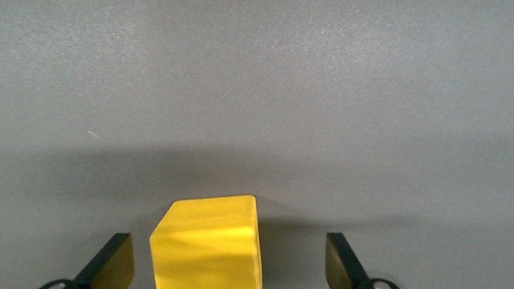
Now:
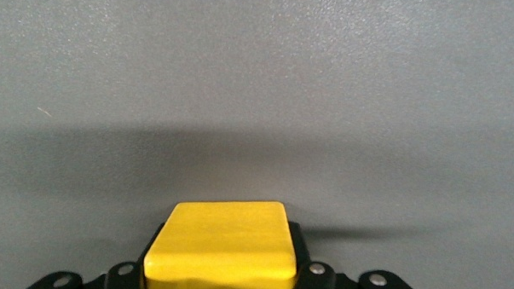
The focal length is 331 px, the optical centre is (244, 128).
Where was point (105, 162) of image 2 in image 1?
[141, 172]
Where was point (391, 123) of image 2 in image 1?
[358, 134]
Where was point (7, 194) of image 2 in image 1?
[66, 199]
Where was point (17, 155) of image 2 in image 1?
[74, 168]
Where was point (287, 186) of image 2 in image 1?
[281, 185]
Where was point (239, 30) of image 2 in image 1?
[240, 69]
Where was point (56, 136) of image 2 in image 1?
[104, 153]
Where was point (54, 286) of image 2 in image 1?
on the gripper
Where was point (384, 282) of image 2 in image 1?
on the gripper
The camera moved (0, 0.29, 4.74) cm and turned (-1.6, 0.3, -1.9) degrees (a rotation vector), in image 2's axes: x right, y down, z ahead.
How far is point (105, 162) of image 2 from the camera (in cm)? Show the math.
In image 1: (141, 172)
Lens distortion: small
Without the rotation = (141, 172) rotated by (1.6, -0.3, 1.9) degrees = (138, 159)
Disparity in x = 138 − 105 = 33 px
Pixels from centre = 138 − 244 = -106 px
Depth = (focal length × move right − pixels from centre × move ahead) ÷ disparity = (331 × 0 − (-106) × 4.74) ÷ 33 = (0 − (-502.44)) ÷ 33 = 502.44 ÷ 33 = 15.2 cm
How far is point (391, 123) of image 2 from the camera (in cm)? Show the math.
In image 1: (358, 134)
Lens distortion: small
Without the rotation = (358, 134) rotated by (1.6, -0.3, 1.9) degrees = (356, 128)
Disparity in x = 356 − 391 = -35 px
Pixels from centre = 356 − 244 = 112 px
Depth = (focal length × move right − pixels from centre × move ahead) ÷ disparity = (331 × 0 − 112 × 4.74) ÷ (-35) = (0 − 530.88) ÷ (-35) = -530.88 ÷ (-35) = 15.2 cm
